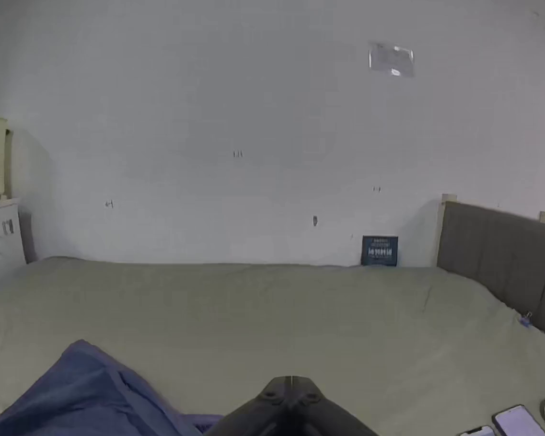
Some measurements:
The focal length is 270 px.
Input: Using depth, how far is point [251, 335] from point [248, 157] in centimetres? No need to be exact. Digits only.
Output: 78
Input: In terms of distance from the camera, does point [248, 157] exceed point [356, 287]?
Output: Yes.
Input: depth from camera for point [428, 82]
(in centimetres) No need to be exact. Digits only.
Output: 107
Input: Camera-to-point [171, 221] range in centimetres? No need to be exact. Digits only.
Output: 118
